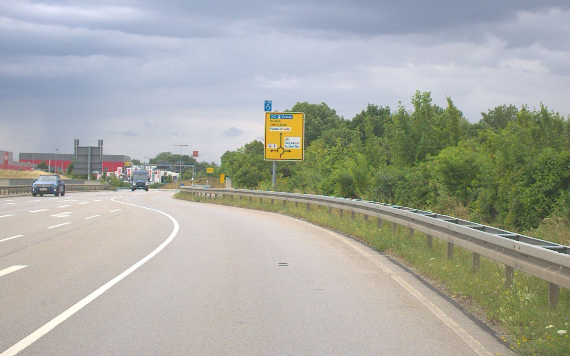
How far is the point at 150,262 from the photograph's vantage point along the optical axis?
1664cm

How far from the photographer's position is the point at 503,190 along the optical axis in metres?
28.0

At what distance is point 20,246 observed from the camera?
798 inches

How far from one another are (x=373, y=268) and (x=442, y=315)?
5.03 meters

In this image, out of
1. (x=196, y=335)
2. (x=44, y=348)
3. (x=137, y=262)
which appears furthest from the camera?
(x=137, y=262)

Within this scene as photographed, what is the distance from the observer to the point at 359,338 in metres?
9.23

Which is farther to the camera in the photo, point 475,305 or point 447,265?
point 447,265

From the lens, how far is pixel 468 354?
8404mm

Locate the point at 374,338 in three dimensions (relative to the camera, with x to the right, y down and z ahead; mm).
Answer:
(828, 1478, 9233)

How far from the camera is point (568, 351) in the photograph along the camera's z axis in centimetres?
745

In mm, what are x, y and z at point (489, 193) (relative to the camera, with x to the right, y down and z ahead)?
(5985, 545, 29503)

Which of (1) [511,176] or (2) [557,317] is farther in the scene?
(1) [511,176]

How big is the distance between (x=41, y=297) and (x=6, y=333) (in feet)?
8.68

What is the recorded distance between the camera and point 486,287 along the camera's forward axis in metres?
12.5

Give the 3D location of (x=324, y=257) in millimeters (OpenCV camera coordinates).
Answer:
(725, 1439, 17816)

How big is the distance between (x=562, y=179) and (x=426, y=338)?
1662 cm

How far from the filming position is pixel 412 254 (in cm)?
1723

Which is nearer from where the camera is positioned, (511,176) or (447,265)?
(447,265)

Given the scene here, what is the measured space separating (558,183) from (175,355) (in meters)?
18.1

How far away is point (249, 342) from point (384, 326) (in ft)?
5.27

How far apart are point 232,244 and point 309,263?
14.0 ft

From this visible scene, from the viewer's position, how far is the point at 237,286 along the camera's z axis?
13319mm

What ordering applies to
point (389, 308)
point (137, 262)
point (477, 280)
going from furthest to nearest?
point (137, 262)
point (477, 280)
point (389, 308)
